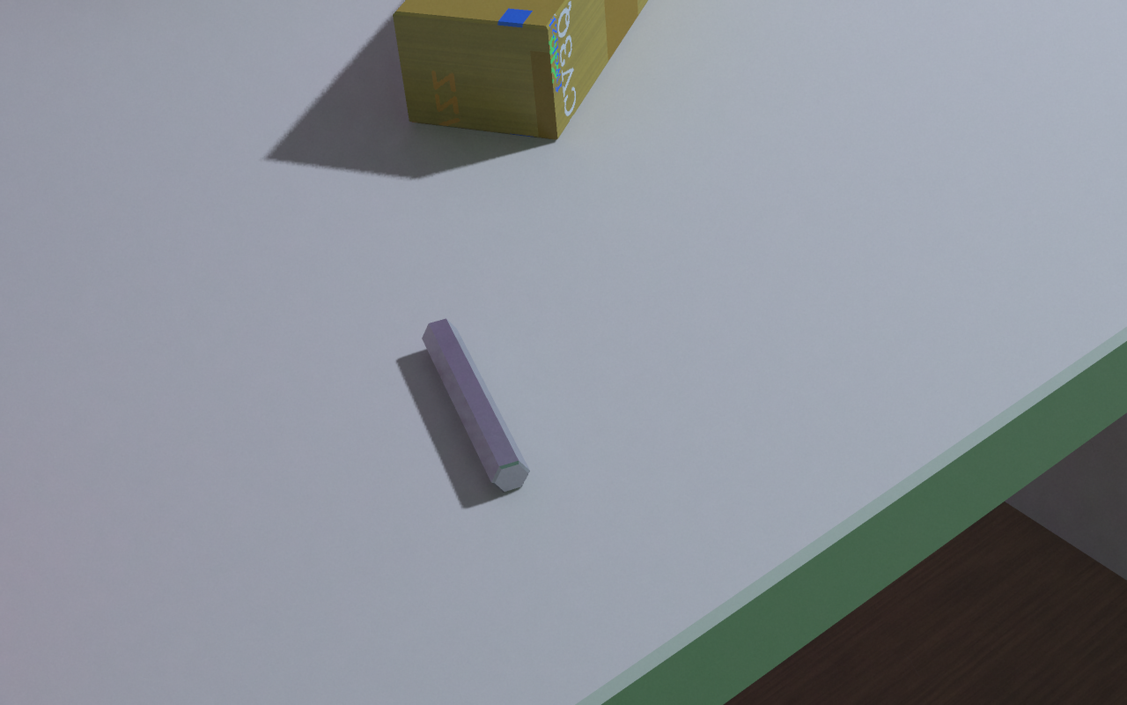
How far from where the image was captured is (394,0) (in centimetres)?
54.8

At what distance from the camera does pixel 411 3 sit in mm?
463

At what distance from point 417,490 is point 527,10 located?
0.16 meters

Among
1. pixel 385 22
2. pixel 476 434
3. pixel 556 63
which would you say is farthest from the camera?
pixel 385 22

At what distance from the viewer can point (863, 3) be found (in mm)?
521

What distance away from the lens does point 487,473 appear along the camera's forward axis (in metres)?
0.35

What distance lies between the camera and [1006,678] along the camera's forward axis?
1192mm

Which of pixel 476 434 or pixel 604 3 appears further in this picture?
pixel 604 3

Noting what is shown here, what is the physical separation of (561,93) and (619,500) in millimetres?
156

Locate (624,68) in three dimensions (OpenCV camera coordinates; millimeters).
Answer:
(19, -87, 499)

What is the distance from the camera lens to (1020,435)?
371 mm

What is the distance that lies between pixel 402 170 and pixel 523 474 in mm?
139

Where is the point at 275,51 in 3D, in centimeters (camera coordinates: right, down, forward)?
(-9.3, -9.7, 52.6)

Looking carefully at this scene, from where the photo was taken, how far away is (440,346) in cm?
38.6

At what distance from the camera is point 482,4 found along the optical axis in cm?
46.0

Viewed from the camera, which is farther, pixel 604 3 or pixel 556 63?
pixel 604 3

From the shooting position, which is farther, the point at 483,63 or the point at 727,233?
the point at 483,63

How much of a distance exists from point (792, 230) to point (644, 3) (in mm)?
135

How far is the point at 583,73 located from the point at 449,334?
12.5 centimetres

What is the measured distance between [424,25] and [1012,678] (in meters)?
0.88

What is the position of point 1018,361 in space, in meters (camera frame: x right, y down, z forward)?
(0.106, 0.002, 0.377)

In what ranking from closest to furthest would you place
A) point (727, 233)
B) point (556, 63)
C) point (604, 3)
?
point (727, 233), point (556, 63), point (604, 3)

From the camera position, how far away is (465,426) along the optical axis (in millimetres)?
368
